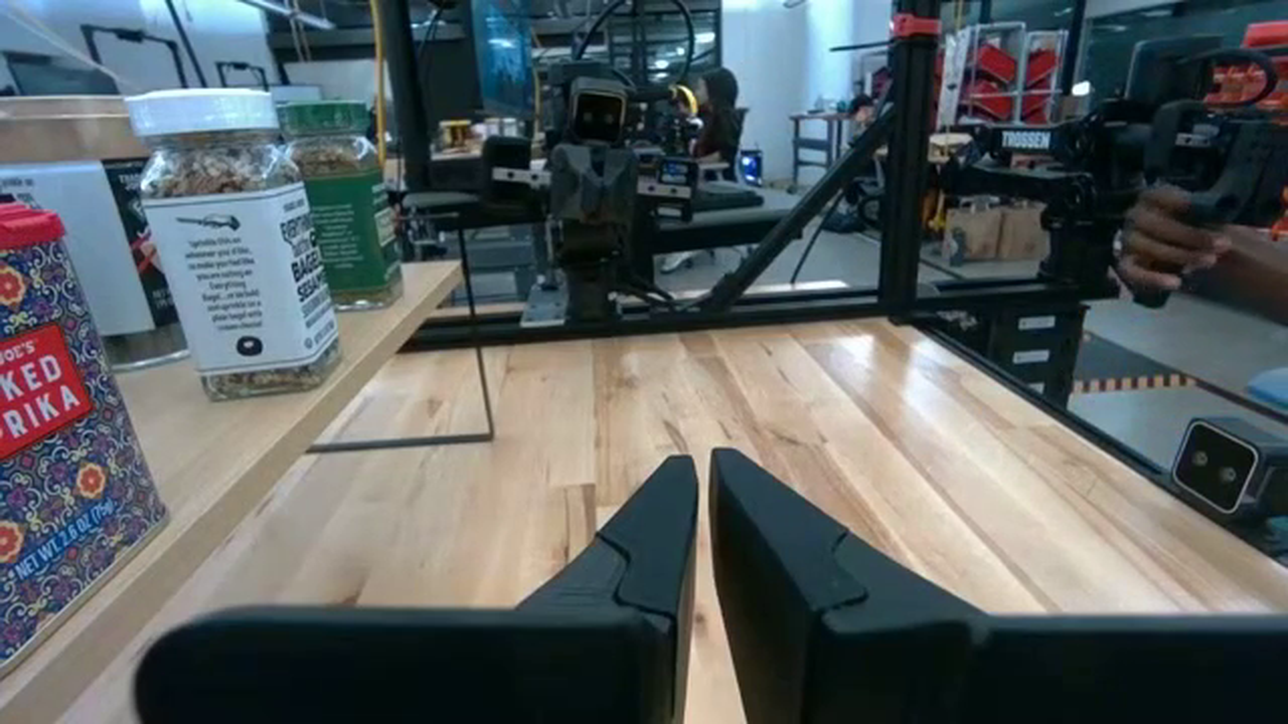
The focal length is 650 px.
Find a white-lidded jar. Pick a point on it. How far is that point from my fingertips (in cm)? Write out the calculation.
Where the fingertips would meet: at (709, 482), depth ≈ 11.0 cm
White-lidded jar: at (222, 190), depth ≈ 22.0 cm
Ahead = object depth - fingertip depth = 22.0 - 11.0 = 11.0 cm
Right of the fingertips ≈ -15.6 cm
Down from the fingertips ≈ -8.0 cm
Total distance = √(ahead² + right² + down²) = √(11.0² + (-15.6)² + (-8.0)²) = 20.7 cm
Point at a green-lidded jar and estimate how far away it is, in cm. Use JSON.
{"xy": [333, 151], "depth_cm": 35.2}
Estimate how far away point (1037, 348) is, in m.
0.952
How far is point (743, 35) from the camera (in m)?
4.757
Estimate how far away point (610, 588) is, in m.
0.061
